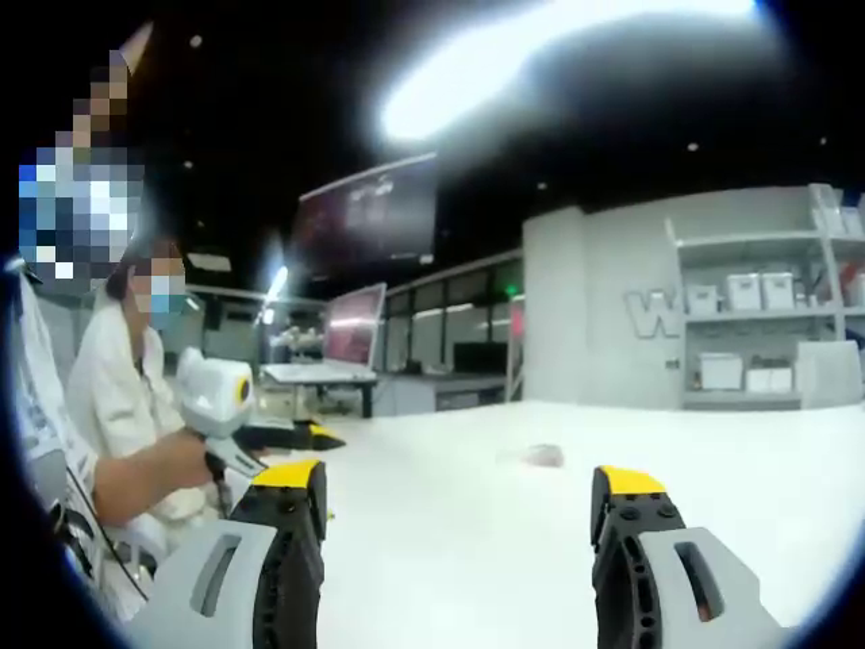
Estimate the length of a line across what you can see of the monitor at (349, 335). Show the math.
Physical size: about 21.5 cm
Opposite edges: (345, 361), (357, 291)
Apparent size = sqrt((357 - 345)^2 + (361 - 291)^2) = 71 px
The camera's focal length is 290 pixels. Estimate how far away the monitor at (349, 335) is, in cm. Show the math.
Depth = focal length * physical size / apparent size = 290 * 21.5 / 71 = 87.8 cm
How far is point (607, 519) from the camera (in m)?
0.060
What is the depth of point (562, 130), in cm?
195.3
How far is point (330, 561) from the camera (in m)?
0.184
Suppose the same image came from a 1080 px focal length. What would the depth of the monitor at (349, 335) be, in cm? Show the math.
Depth = focal length * physical size / apparent size = 1080 * 21.5 / 71 = 327.0 cm
